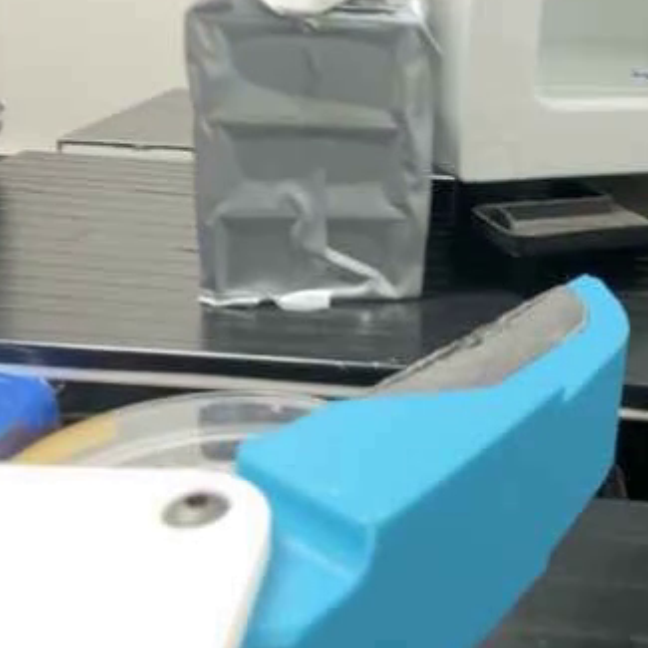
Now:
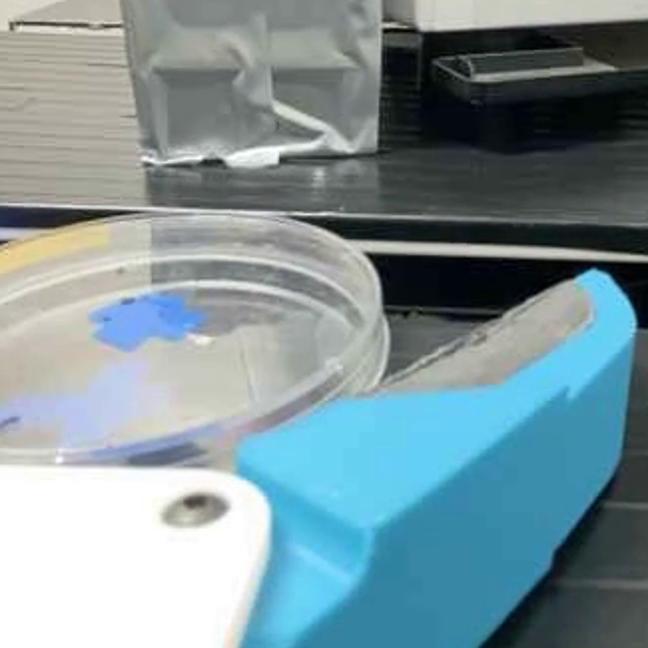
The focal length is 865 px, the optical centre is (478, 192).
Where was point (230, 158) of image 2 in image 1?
[282, 300]
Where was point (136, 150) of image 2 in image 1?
[192, 289]
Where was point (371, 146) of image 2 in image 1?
[415, 292]
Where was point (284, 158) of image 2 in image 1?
[333, 301]
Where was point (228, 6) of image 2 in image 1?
[291, 161]
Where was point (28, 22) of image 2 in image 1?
[77, 142]
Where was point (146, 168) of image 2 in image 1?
[203, 308]
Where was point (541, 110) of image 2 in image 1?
[570, 254]
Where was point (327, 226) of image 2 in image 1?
[377, 375]
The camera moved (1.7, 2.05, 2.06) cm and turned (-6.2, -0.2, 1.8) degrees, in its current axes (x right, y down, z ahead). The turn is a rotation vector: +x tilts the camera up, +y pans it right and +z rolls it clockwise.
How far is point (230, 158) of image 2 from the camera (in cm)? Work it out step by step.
Same point in image 1: (282, 300)
Lens distortion: small
Corrected for the turn = (282, 300) rotated by (6.2, 0.2, -1.8) degrees = (289, 212)
Shift in x = 289 - 230 = 59 px
Pixels from centre = 289 - 478 = -189 px
Depth = (focal length × move right - pixels from centre × move ahead) / shift = (865 × 1.7 - (-189) × 2.06) / 59 = (1470.5 - (-389.34)) / 59 = 1859.84 / 59 = 31.5 cm
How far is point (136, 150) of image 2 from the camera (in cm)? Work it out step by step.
Same point in image 1: (192, 289)
Lens distortion: small
Corrected for the turn = (192, 289) rotated by (6.2, 0.2, -1.8) degrees = (199, 204)
Shift in x = 199 - 136 = 63 px
Pixels from centre = 199 - 478 = -279 px
Depth = (focal length × move right - pixels from centre × move ahead) / shift = (865 × 1.7 - (-279) × 2.06) / 63 = (1470.5 - (-574.74)) / 63 = 2045.24 / 63 = 32.5 cm
